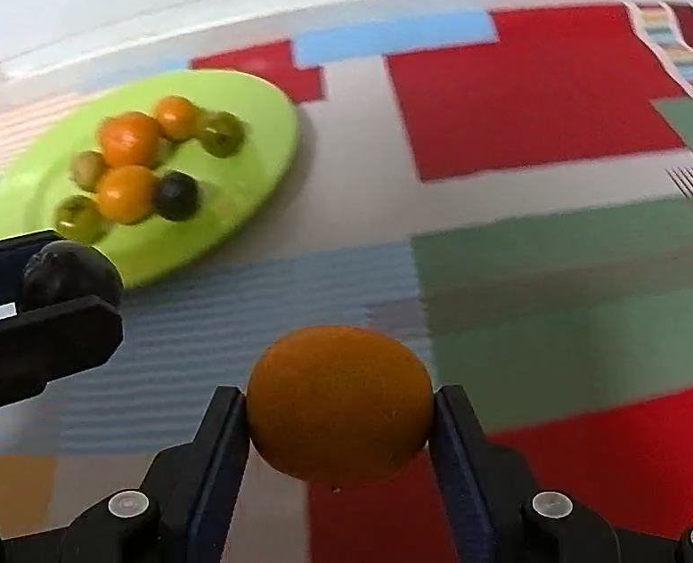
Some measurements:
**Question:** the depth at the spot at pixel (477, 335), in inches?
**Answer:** 8.9

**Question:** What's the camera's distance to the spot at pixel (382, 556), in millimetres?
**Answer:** 173

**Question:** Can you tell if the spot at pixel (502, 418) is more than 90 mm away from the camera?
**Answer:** Yes.

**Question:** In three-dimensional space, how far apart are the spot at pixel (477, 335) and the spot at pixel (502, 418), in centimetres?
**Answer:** 4.0

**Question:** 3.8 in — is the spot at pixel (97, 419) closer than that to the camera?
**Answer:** No.

